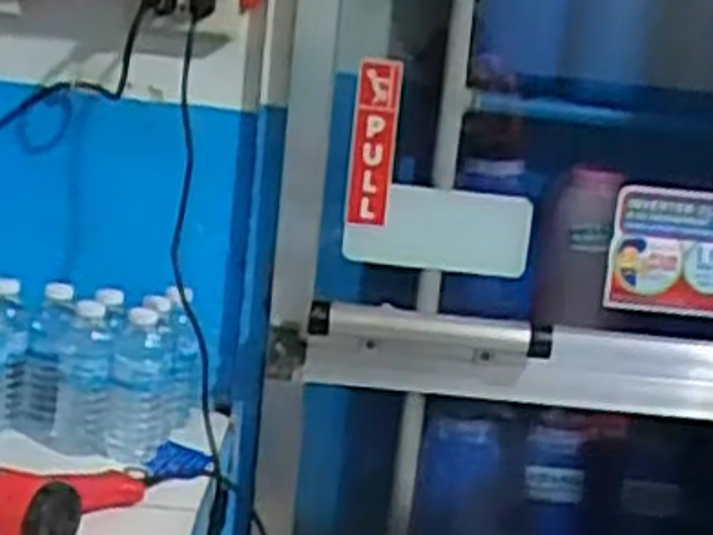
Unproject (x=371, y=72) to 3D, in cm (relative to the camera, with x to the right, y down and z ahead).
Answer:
(1.7, -22.9, 135.0)

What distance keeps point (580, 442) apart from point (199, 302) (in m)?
1.23

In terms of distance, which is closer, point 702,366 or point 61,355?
point 61,355

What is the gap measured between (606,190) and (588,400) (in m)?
1.01

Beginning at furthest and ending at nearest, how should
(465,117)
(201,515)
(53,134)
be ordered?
(465,117) > (53,134) > (201,515)

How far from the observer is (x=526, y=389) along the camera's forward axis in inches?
55.25

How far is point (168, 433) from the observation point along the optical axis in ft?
4.37

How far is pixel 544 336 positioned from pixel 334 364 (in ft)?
0.83

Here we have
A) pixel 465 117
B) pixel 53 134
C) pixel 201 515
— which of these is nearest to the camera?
pixel 201 515

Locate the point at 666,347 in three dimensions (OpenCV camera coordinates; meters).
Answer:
(0.389, 0.101, 1.427)

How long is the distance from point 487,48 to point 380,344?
3.556 ft

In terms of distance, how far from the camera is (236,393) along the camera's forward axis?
1432mm

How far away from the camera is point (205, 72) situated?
1451 millimetres

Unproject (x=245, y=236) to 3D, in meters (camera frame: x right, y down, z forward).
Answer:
(-0.135, -0.038, 1.399)

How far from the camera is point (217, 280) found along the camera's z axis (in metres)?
1.41

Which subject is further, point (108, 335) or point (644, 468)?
point (644, 468)

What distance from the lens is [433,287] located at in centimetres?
146.9

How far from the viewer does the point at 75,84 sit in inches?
54.56

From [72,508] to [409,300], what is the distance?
0.58 m

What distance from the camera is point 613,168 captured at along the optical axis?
96.82 inches

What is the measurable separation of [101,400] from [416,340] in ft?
1.22

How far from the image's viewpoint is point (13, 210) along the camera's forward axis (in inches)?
55.00

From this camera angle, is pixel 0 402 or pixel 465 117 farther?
pixel 465 117
